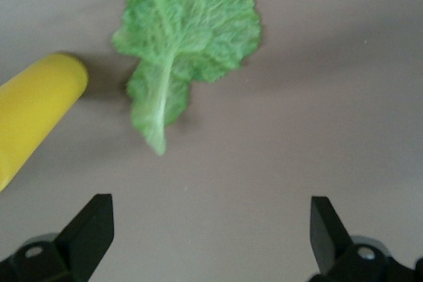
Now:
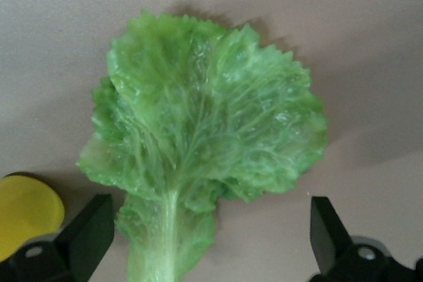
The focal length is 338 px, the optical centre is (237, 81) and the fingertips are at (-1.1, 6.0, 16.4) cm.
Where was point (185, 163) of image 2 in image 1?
[179, 42]
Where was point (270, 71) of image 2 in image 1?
out of view
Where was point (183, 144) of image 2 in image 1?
[180, 30]
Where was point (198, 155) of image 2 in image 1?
[187, 37]
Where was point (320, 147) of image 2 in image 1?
[256, 43]
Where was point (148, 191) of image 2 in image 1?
[155, 58]
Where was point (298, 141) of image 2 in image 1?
[244, 38]
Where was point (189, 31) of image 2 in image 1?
out of view
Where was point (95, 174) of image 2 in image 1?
[121, 48]
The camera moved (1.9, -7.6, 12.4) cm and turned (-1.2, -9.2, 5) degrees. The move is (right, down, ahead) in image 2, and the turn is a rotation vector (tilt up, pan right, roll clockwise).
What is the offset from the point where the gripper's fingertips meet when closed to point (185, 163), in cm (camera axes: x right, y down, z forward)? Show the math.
In image 1: (179, 42)
Lens distortion: small
Corrected for the turn = (179, 42) rotated by (1.2, 9.2, -5) degrees = (230, 38)
Shift in y = 38 − 163 = -125 px
Pixels from centre = 38 − 81 = -43 px
Depth = (focal length × move down − pixels from centre × move ahead) / shift = (338 × (-7.6) − (-43) × 12.4) / (-125) = (-2568.8 − (-533.2)) / (-125) = -2035.6 / (-125) = 16.3 cm
Right of the camera = (x − centre x) × depth / focal length = (185 − 237) × 16.3 / 338 = -2.5 cm
Down from the camera = (y − centre y) × depth / focal length = (163 − 81) × 16.3 / 338 = 4.0 cm
From the fingertips = (right, down, depth) − fingertips = (-2.5, 4.0, 16.3) − (-1.1, 6.0, 16.4) = (-1.4, -2.0, -0.1) cm
Between the fingers? no
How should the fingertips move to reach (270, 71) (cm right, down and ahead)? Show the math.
In image 1: out of view, so can't triangulate
Depth by eye ≈ 15.4 cm
Right of the camera = (x − centre x) × depth / focal length = (270 − 237) × 15.4 / 338 = 1.5 cm
Down from the camera = (y − centre y) × depth / focal length = (71 − 81) × 15.4 / 338 = -0.5 cm
From the fingertips = (right, down, depth) − fingertips = (1.5, -0.5, 15.4) − (-1.1, 6.0, 16.4) = (2.6, -6.5, -1.0) cm
Between the fingers? no
